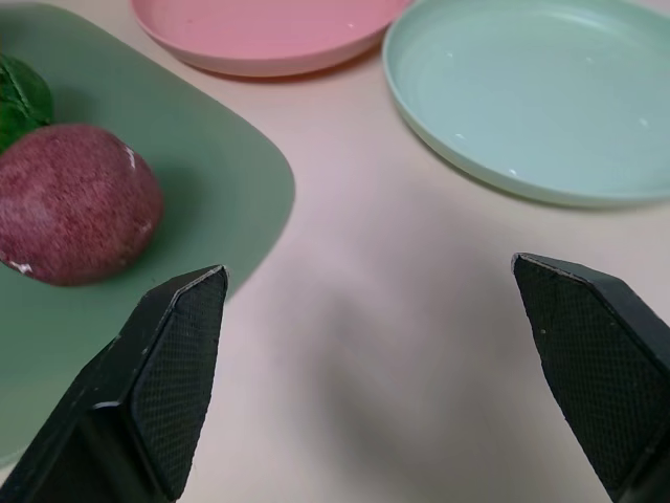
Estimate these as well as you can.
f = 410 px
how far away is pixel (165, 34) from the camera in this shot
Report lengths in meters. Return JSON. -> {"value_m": 0.291}
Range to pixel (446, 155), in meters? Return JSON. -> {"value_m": 0.213}
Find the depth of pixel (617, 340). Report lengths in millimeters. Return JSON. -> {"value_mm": 66}
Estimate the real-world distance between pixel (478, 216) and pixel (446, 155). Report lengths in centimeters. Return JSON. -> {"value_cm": 3.7}
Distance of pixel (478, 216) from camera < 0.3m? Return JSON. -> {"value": true}
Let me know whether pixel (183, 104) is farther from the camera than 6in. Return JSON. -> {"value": true}
